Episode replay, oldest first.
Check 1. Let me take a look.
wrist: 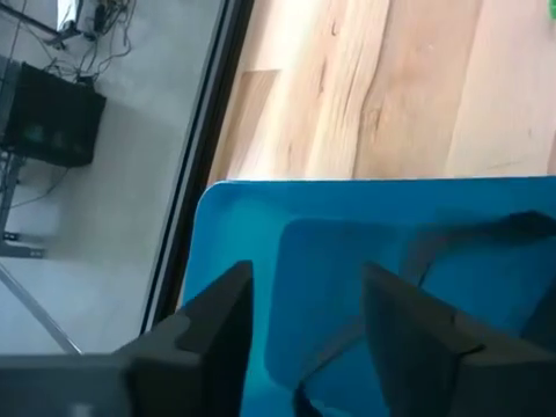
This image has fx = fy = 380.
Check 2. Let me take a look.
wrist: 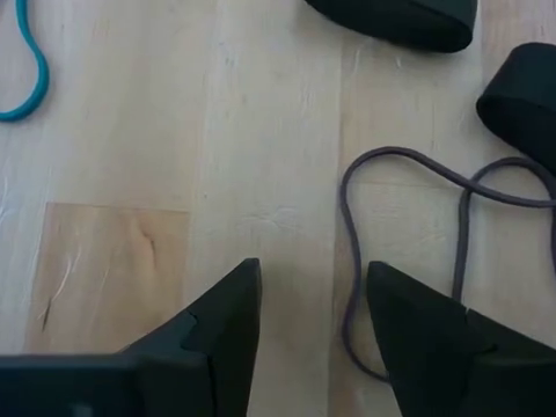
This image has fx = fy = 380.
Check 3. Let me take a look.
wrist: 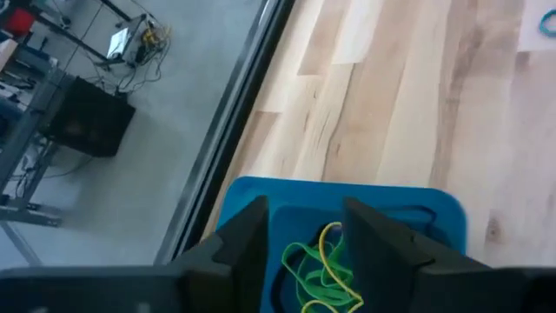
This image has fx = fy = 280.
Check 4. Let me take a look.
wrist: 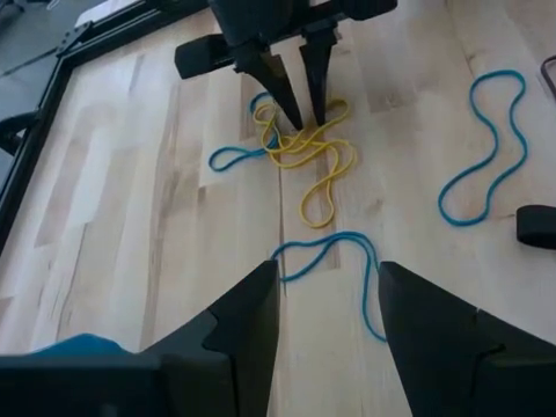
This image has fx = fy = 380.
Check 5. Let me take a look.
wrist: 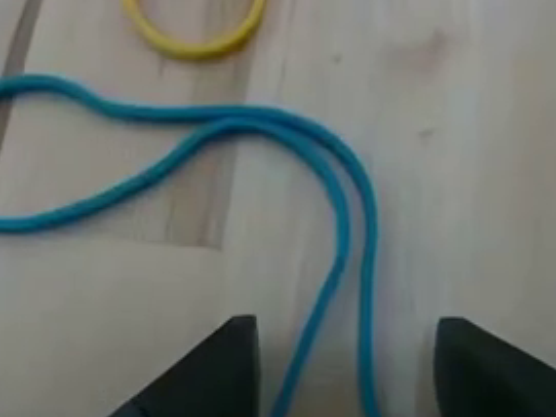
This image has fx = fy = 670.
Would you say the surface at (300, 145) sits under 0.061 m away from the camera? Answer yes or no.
No.
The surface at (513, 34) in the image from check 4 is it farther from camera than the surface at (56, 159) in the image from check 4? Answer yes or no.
No.
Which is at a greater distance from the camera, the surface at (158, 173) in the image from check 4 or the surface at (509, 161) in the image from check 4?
surface at (158, 173) in the image from check 4
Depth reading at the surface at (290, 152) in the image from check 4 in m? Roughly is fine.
0.3
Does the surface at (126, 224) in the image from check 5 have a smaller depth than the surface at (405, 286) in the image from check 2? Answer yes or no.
No.
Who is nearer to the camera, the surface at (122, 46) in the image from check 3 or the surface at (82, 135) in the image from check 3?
surface at (82, 135) in the image from check 3
